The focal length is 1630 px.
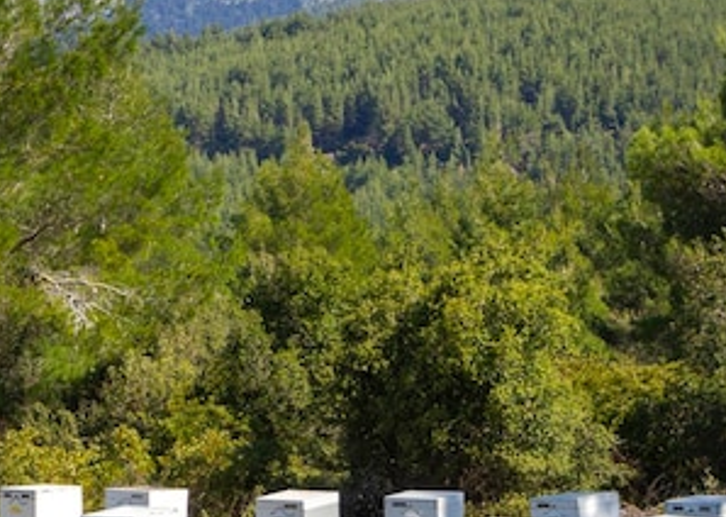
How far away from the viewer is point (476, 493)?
26.4m

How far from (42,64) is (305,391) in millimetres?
11752

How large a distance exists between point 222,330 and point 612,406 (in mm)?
10249

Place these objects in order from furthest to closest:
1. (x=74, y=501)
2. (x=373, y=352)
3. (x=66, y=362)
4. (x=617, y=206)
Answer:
1. (x=617, y=206)
2. (x=66, y=362)
3. (x=373, y=352)
4. (x=74, y=501)

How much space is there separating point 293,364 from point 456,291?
4.00m

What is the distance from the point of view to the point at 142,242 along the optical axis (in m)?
36.8

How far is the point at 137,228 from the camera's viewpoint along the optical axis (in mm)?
36434

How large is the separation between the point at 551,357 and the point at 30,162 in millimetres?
12936

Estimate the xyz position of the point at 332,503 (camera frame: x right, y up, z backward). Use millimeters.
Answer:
(-382, -3089, -20432)

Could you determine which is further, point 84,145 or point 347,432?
point 84,145

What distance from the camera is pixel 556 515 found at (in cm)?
1962

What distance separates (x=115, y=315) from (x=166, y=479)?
22.5 ft

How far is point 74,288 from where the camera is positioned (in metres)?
35.3

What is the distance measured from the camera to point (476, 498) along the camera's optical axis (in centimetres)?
2640

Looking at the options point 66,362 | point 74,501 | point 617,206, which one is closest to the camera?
point 74,501

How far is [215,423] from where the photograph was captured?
1186 inches

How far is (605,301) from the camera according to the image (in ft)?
175

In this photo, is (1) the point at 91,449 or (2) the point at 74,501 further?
(1) the point at 91,449

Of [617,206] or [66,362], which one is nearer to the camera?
[66,362]

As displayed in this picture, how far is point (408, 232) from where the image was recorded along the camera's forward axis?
214ft

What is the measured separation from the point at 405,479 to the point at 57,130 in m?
12.9

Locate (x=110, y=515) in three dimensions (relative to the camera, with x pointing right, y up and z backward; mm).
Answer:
(-2814, -2871, -17938)

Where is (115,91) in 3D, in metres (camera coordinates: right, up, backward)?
(-5.72, 3.87, -37.57)
